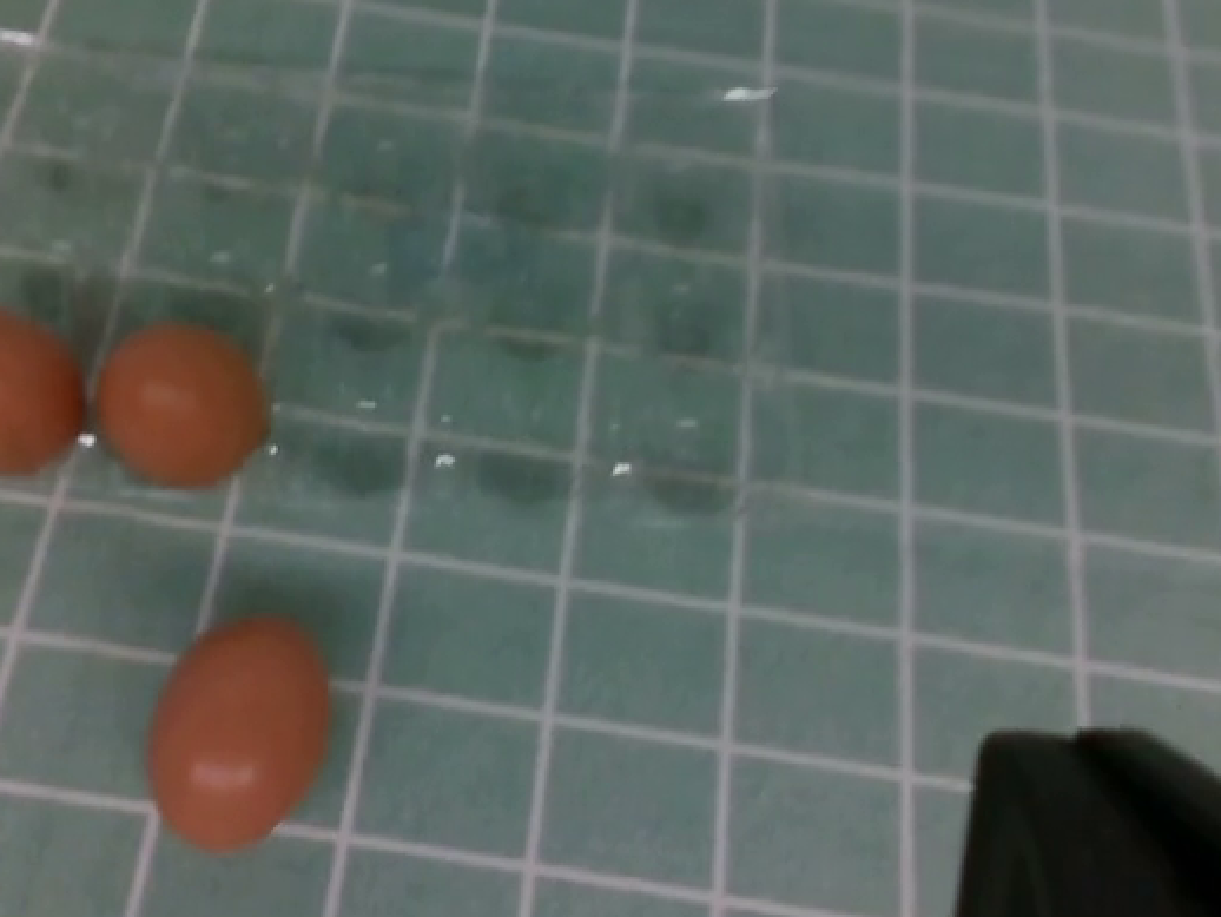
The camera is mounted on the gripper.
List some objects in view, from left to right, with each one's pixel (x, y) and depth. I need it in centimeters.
1. brown egg: [182, 406], 35.4 cm
2. brown egg: [239, 736], 32.6 cm

